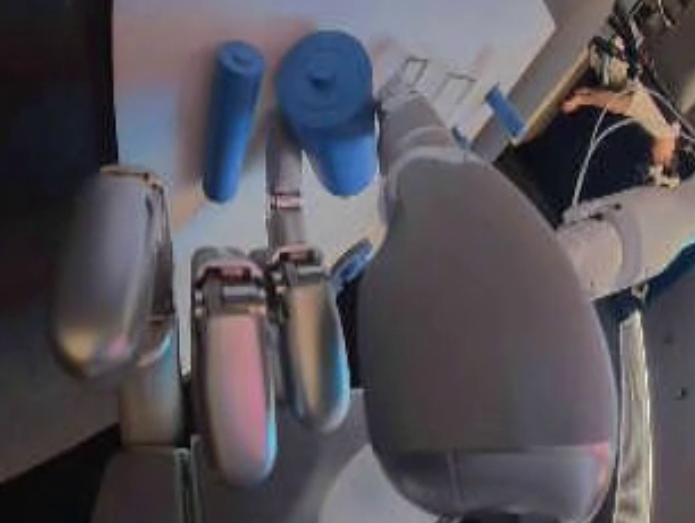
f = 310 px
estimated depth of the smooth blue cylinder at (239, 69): 7.9 cm
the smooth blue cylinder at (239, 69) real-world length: 4.8 cm
